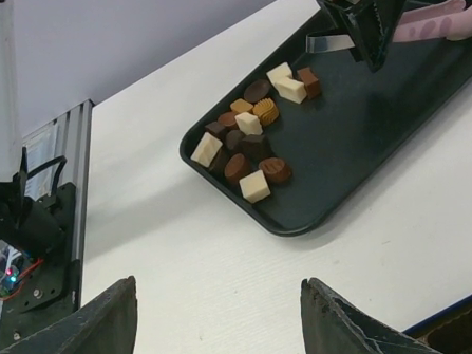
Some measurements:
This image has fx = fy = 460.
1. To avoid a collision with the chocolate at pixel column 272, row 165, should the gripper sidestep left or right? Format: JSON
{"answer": "left"}
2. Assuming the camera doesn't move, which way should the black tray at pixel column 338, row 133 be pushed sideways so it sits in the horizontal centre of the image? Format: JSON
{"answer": "left"}
